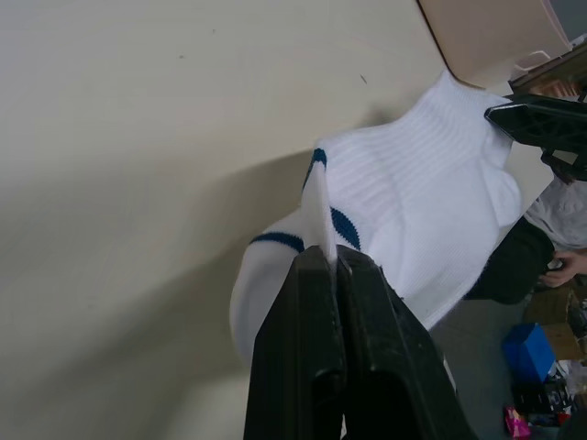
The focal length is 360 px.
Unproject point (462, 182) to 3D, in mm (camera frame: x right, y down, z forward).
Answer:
(88, -19, 189)

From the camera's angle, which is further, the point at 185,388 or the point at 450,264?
the point at 450,264

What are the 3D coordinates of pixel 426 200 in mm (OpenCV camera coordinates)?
(59, -8, 162)

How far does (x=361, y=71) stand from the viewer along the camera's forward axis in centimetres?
27.3

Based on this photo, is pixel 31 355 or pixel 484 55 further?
pixel 484 55

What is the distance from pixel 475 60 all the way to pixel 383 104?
0.19m

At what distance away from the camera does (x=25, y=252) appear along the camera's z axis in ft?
0.32

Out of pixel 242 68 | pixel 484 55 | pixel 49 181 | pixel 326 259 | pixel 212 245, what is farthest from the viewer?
pixel 484 55

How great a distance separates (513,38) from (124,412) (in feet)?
1.43

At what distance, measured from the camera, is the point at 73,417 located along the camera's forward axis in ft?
0.30

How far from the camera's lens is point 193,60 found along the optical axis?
0.536ft

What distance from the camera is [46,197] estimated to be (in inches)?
4.16

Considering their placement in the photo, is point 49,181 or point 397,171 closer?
point 49,181

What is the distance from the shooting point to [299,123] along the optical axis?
19.9 centimetres

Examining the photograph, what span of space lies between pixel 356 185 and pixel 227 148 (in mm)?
61

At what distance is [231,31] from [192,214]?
0.11 metres

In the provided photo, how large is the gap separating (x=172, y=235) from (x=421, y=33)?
1.323 ft

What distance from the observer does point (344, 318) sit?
6.8cm

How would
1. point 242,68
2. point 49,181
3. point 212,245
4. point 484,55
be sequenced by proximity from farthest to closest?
1. point 484,55
2. point 242,68
3. point 212,245
4. point 49,181

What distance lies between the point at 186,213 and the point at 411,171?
97 millimetres

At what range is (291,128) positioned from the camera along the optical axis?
192mm

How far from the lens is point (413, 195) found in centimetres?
15.4

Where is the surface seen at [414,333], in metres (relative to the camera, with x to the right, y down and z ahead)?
(0.021, 0.020, 0.064)
